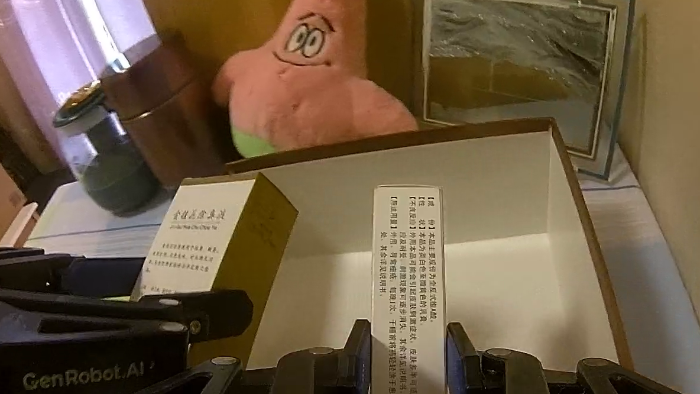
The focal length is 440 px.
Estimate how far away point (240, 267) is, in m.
0.18
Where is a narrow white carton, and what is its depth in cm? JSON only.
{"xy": [407, 392], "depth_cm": 12.1}
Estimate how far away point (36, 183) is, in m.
1.54
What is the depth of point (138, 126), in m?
0.41
